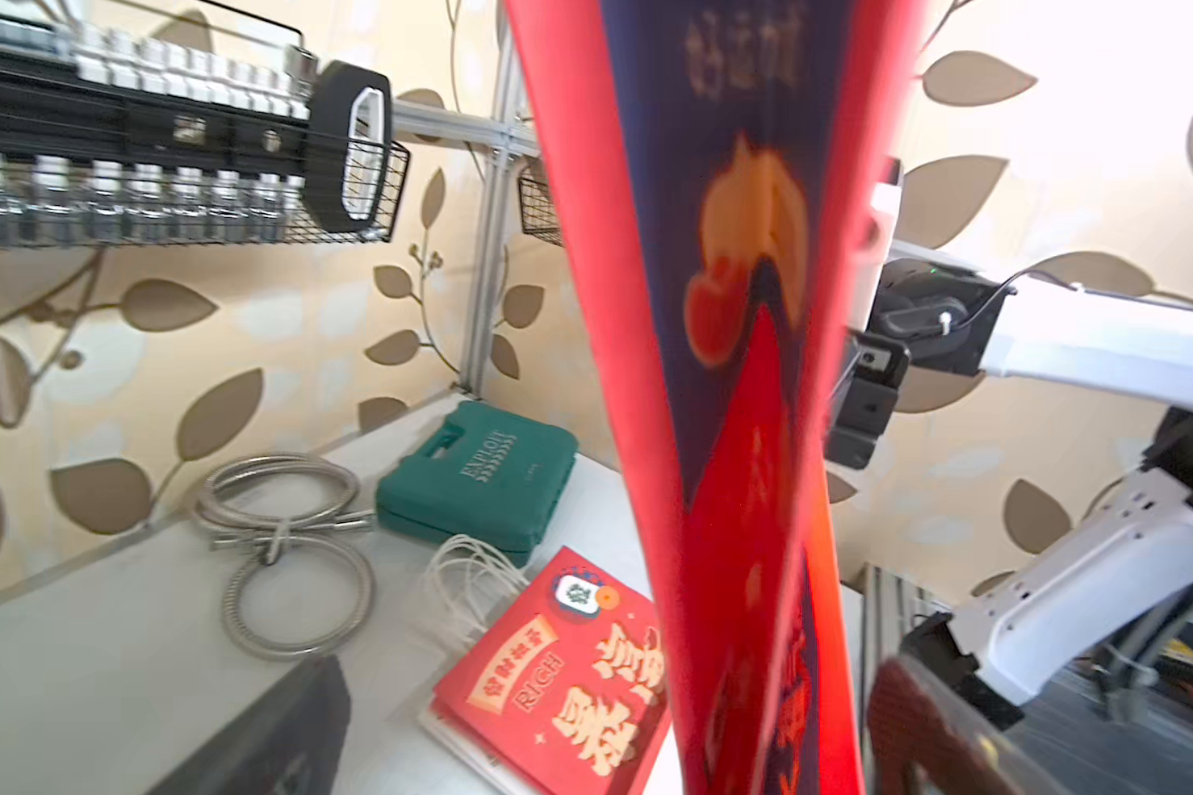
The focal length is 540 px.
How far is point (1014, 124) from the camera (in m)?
0.604
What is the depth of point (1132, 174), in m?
0.574
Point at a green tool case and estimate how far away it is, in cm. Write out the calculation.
Pixel: (485, 478)
Opposite edges: (408, 456), (555, 504)
Size in the image = sqrt((555 - 408)^2 + (504 - 456)^2) = 155 px
Real size ≈ 18.8 cm
Distance from the camera = focal length * real size / size in the image = 540 * 18.8 / 155 = 65.5 cm
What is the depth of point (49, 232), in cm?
30.5
